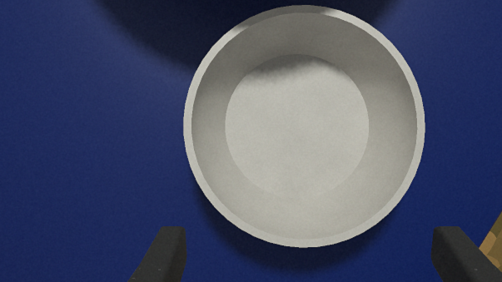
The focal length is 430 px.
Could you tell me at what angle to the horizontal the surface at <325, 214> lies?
67°
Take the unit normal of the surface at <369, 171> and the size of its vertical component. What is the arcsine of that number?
26°
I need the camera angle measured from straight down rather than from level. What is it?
1°
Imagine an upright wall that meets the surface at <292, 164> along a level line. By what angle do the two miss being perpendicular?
0°
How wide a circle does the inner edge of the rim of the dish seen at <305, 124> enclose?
12.2 cm
